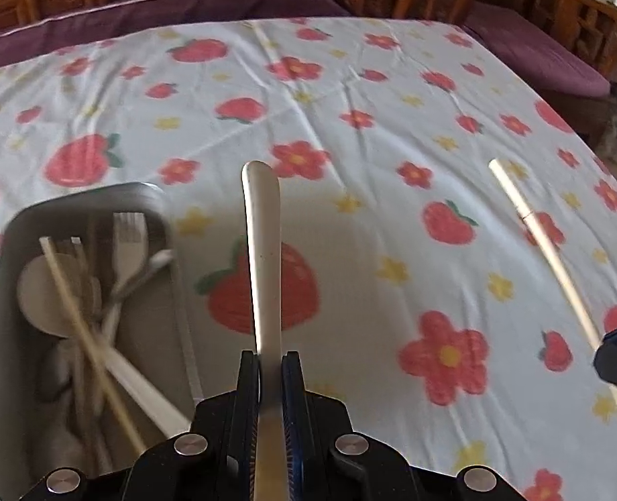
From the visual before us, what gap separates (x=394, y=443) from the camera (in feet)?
0.750

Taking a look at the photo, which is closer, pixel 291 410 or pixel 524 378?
pixel 291 410

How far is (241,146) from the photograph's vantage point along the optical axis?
14.85 inches

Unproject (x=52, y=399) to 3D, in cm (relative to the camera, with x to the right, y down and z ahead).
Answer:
(-16.2, 9.5, 21.4)

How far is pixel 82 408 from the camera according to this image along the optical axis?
0.212 meters

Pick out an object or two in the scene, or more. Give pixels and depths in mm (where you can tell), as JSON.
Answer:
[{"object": "chopstick", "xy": [546, 245]}, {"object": "grey bin", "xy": [163, 208], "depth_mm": 269}, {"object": "cream spoon", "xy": [264, 275], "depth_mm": 132}]

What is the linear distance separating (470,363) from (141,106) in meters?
0.406

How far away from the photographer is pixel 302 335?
0.267 metres

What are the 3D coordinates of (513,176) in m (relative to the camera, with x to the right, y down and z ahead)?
(0.221, -0.079, 0.400)

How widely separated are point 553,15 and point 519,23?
7.72 inches

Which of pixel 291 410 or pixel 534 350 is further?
pixel 534 350

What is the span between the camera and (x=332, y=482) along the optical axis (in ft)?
0.237

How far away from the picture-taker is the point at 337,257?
1.015 feet

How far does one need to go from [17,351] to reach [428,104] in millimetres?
483

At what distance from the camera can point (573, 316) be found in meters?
0.299

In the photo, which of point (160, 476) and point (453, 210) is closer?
point (160, 476)

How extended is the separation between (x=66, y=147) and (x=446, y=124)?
0.416 meters

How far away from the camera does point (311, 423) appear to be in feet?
0.283
